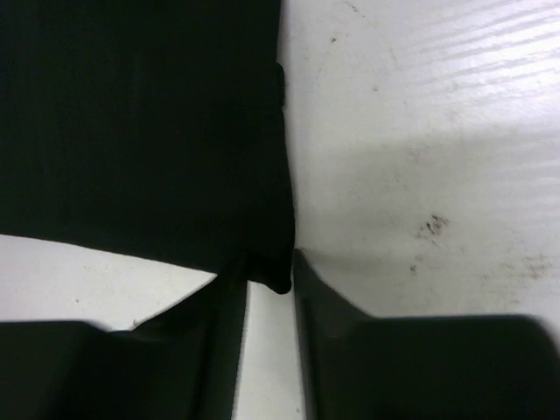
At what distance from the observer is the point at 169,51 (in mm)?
156

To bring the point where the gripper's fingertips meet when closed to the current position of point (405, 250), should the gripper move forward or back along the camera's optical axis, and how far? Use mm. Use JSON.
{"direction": "back", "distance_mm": 22}

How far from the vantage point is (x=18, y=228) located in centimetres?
26.2

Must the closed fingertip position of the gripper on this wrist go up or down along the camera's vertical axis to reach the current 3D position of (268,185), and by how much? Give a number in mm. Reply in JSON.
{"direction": "up", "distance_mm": 31}

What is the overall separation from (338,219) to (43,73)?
200mm

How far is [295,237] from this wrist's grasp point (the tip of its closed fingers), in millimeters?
14

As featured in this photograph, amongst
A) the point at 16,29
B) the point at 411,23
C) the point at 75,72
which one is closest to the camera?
the point at 411,23

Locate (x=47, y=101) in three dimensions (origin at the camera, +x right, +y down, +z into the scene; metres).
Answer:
(-0.144, -0.069, 0.210)

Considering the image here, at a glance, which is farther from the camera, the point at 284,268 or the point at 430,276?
the point at 284,268

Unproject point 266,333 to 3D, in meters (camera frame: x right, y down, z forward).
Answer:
(-0.007, 0.060, 0.170)

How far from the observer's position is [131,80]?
0.561ft

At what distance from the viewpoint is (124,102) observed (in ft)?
0.580

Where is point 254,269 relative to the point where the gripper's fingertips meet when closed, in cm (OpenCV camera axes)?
(-0.7, 0.6, 0.8)

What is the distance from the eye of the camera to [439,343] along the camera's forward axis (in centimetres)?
3.2

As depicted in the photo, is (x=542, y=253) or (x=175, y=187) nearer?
(x=542, y=253)

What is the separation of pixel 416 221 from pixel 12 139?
26.7cm

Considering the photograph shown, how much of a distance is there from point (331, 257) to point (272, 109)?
0.065 meters

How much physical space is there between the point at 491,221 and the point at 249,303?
112 millimetres

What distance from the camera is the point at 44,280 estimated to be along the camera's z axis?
0.938 feet

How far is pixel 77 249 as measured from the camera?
0.809ft

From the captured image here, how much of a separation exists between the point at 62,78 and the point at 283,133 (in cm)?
14.9

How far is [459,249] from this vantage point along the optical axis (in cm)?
11.7

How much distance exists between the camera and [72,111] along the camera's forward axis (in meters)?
0.201

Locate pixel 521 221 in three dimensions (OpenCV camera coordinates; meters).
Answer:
(0.075, 0.003, 0.106)

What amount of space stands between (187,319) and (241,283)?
4.5 centimetres

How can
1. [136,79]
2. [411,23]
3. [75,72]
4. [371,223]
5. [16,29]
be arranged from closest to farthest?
[411,23] < [371,223] < [136,79] < [75,72] < [16,29]
